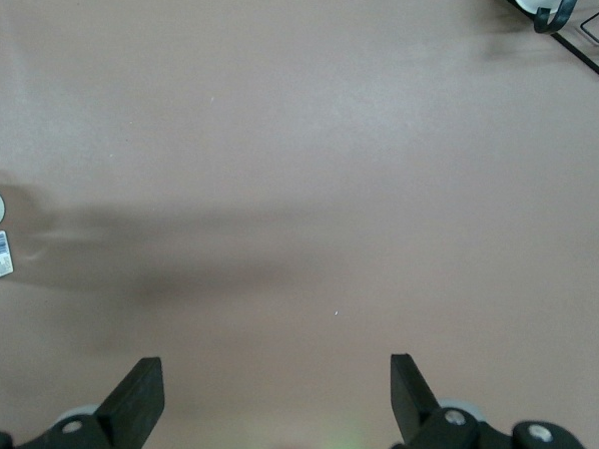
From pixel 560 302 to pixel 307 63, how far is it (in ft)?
1.849

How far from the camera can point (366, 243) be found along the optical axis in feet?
2.055

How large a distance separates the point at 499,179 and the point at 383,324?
0.978 feet

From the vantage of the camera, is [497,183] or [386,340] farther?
[386,340]

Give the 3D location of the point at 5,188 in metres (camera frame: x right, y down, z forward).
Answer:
(-0.479, -0.058, 0.631)

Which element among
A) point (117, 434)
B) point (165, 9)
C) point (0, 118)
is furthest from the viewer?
point (0, 118)

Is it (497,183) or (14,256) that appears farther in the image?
(14,256)

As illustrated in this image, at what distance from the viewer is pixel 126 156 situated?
614 mm

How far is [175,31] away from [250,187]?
0.258m

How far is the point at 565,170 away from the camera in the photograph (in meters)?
0.592

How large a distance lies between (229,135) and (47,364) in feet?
1.708

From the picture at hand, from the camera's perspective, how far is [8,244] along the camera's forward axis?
64.9 cm

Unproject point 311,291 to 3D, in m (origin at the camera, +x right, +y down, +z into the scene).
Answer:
(0.019, 0.110, 0.646)

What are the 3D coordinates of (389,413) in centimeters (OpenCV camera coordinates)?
(15.9, 33.4, 68.4)

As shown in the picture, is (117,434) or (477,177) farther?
(477,177)

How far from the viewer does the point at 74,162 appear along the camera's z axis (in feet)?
2.031

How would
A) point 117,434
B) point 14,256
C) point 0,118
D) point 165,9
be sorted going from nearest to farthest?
1. point 117,434
2. point 165,9
3. point 0,118
4. point 14,256

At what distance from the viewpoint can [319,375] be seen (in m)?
0.674

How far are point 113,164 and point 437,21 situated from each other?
1.775 feet

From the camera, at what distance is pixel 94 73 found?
591mm

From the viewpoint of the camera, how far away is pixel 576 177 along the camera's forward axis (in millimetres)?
593

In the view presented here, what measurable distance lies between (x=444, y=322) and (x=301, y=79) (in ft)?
1.499

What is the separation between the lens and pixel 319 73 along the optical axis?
1.899 feet
